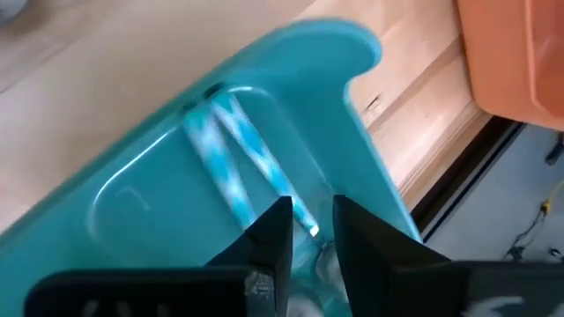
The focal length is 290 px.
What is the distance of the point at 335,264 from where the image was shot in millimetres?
194

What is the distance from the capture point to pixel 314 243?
20.0cm

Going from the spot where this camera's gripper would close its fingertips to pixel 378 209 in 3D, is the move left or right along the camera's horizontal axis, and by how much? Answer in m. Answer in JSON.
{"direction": "right", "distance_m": 0.045}

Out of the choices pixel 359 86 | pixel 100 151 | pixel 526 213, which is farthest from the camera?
pixel 526 213

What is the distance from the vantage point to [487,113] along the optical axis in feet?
0.867

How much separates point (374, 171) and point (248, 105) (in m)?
0.074

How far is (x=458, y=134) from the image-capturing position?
252 millimetres

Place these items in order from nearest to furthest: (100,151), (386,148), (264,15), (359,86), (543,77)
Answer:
(100,151) < (264,15) < (359,86) < (386,148) < (543,77)

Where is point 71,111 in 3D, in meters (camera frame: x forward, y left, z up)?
(0.121, 0.092, 0.021)

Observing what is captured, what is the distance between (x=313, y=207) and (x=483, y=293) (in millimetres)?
153

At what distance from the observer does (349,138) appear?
146mm

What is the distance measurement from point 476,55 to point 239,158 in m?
0.198

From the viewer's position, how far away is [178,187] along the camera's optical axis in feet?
0.496

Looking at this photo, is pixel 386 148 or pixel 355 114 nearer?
pixel 355 114

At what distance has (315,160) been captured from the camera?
17.6cm

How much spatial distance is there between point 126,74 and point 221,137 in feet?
0.169

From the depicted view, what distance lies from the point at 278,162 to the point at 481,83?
183 millimetres

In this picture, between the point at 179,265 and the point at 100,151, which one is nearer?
the point at 100,151

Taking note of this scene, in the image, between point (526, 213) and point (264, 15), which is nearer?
point (264, 15)

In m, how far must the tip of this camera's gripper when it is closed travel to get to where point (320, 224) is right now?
0.091

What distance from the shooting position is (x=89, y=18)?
11.7 cm

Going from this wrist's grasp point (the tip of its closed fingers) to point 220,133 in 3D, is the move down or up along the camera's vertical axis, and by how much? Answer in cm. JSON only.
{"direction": "up", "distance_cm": 3.2}

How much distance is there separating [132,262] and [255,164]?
83 mm

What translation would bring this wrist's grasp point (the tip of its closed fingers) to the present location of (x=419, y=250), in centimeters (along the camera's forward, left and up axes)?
(-4.5, -1.9, -0.2)

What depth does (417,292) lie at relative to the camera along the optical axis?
49 mm

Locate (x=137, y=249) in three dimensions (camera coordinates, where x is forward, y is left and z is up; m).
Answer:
(0.150, 0.079, -0.048)

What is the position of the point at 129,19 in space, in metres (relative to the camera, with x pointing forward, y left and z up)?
(0.124, 0.069, 0.061)
